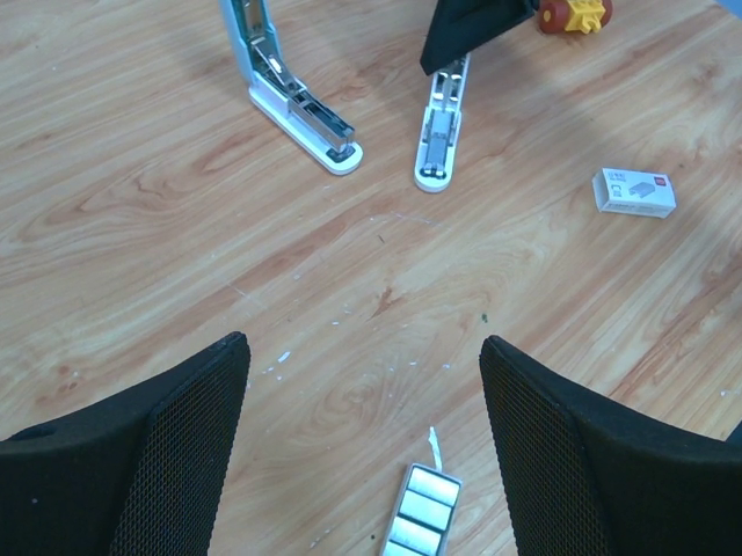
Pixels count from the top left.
**Question:** Relative to my fingertips, how far to the side is the stapler at [283, 99]? Use cm. Answer in a sentence.
**Answer:** The left/right gap between the gripper fingers and the stapler at [283, 99] measures 6.3 centimeters to the left.

**Question:** quick check: the small white box at [632, 191] left or right of the tool tip
Answer in a sentence.
**Answer:** Aligning the TCP with the small white box at [632, 191] requires a shift to the right.

**Question:** Where along the depth axis is the stapler at [283, 99], counting from the camera? Use cm. Answer in a sentence.
**Answer:** The distance from the camera to the stapler at [283, 99] is 35.6 centimeters.

**Question:** What's the camera depth reading for the small white box at [632, 191]? Use cm. Answer in a sentence.
**Answer:** From the viewpoint of this photo, the small white box at [632, 191] is 37.3 centimeters away.

